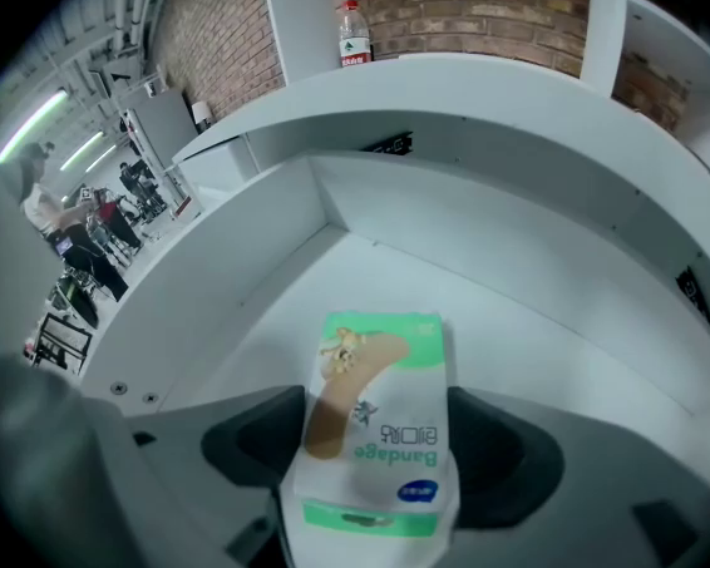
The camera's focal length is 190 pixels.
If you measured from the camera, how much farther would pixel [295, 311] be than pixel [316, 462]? ~3 inches
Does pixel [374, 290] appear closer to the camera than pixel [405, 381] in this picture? no
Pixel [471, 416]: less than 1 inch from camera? no
